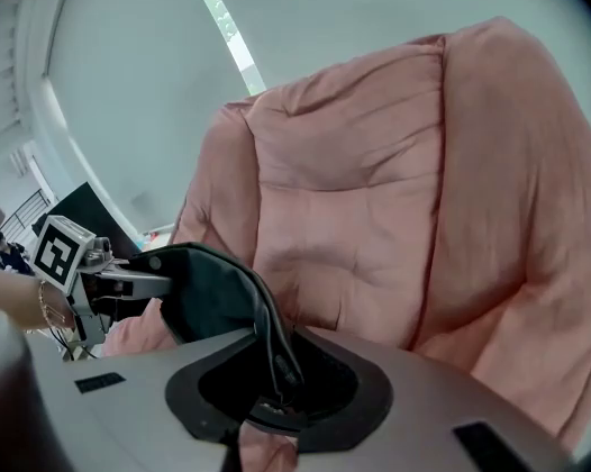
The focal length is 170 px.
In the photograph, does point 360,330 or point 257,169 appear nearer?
point 360,330

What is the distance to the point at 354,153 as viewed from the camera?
235 mm

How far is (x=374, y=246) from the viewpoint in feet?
0.804

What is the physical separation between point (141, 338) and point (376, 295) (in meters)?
0.457

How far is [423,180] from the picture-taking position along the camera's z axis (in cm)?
19.4

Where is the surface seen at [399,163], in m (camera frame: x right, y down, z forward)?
(0.143, -0.099, 0.207)

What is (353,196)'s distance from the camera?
0.278 meters

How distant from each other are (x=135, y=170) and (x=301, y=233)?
1167mm

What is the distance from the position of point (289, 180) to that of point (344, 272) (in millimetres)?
206

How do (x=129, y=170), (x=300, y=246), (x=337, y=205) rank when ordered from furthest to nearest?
(x=129, y=170)
(x=300, y=246)
(x=337, y=205)

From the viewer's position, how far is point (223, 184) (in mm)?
348

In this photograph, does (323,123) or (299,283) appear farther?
(299,283)

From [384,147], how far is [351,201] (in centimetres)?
10.0

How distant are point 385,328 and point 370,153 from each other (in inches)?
10.12

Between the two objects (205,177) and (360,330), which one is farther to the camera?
(205,177)

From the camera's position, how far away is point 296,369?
82mm

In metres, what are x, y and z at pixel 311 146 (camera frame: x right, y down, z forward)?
(0.028, -0.148, 0.264)

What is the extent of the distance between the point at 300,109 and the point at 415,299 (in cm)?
33.5

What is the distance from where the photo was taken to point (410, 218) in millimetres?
209

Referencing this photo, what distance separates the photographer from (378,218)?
0.243m

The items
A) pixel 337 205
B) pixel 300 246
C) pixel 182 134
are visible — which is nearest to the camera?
pixel 337 205

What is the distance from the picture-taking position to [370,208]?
25.4 cm

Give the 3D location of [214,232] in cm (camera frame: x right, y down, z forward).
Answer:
(-18.7, -1.0, 36.4)
